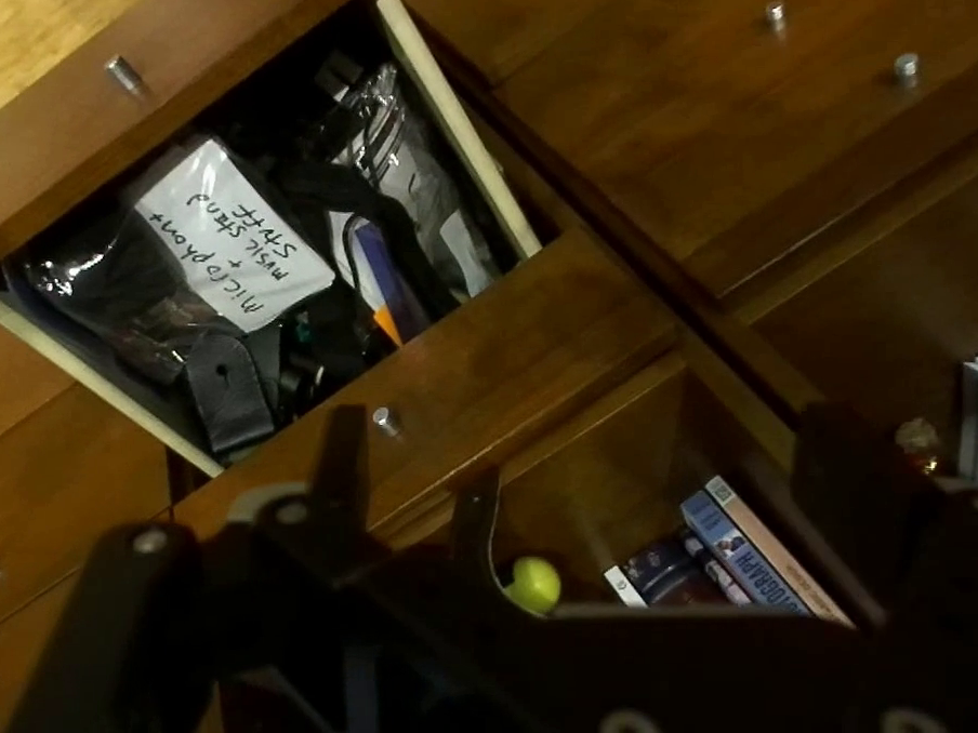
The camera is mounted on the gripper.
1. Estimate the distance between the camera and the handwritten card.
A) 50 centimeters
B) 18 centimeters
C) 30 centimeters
A
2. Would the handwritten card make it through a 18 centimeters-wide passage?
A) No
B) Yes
B
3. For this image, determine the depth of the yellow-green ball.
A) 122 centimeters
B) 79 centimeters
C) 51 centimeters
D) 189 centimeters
C
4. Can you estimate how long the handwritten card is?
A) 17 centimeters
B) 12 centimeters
B
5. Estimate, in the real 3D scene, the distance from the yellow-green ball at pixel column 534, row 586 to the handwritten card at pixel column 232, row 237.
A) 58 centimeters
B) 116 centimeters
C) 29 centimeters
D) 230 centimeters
C
